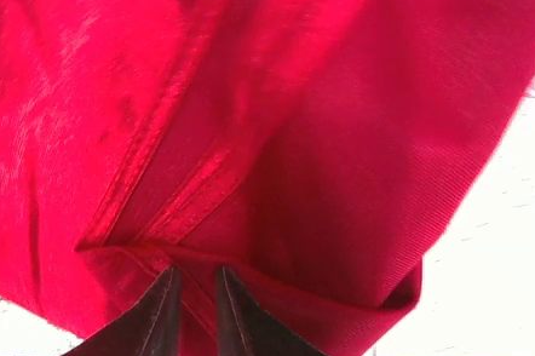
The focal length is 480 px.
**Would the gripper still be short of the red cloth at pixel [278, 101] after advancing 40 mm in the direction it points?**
no

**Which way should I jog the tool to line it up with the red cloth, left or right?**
Right, no doubt.

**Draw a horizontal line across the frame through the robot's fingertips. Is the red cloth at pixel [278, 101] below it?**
No.

